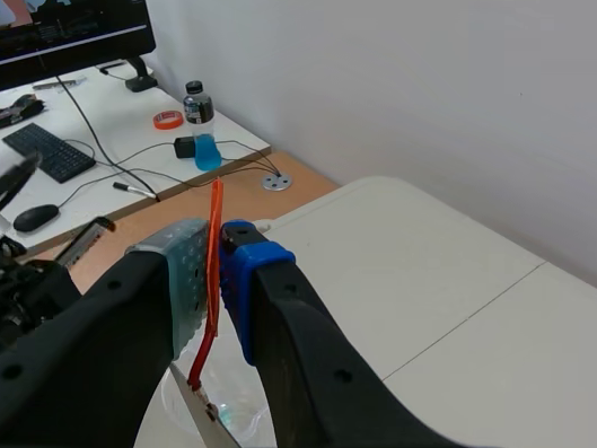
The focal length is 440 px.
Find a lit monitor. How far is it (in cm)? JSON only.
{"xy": [25, 3], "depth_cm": 119.4}
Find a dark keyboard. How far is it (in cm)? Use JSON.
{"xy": [53, 152], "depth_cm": 128.2}
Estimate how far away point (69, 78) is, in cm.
179.4
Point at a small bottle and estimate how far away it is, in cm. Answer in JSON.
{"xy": [194, 105], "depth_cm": 103.8}
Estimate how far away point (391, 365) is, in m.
0.439
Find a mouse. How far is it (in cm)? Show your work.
Pixel: (35, 218)
Opposite edges: (14, 228), (58, 206)
Apparent span = sqrt((58 - 14)^2 + (228 - 206)^2) = 49 px
Actual span ≈ 11.0 cm
Depth = focal length * actual span / apparent span = 440 * 11.0 / 49 = 98.8 cm
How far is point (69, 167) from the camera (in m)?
1.209
